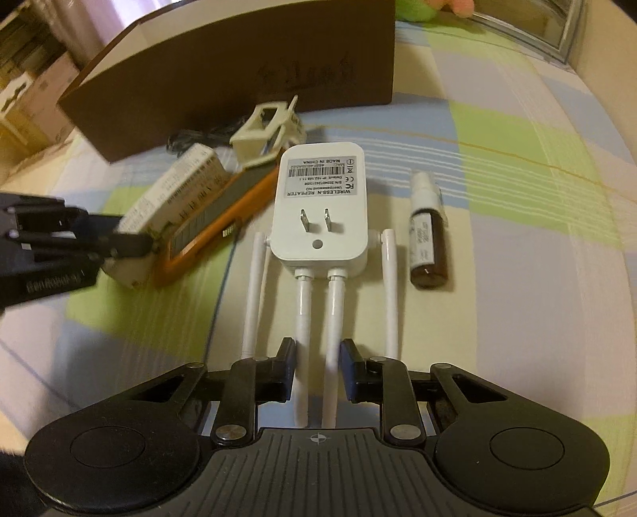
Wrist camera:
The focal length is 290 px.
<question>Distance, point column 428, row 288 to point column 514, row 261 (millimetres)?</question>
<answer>Point column 428, row 288 and point column 514, row 261 sit about 74 mm from each other.</answer>
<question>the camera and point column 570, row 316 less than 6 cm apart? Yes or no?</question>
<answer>no</answer>
